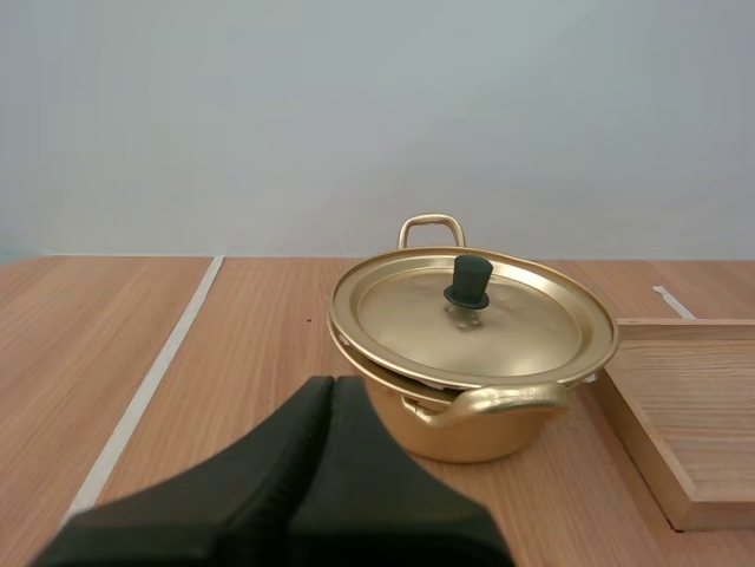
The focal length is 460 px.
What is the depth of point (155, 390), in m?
0.32
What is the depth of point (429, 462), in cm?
27.0
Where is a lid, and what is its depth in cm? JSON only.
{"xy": [460, 315], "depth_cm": 26.9}
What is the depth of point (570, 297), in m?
0.29
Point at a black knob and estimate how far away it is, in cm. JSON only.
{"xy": [473, 271], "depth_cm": 26.5}
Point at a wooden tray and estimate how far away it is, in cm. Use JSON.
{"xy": [675, 392], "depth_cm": 31.3}
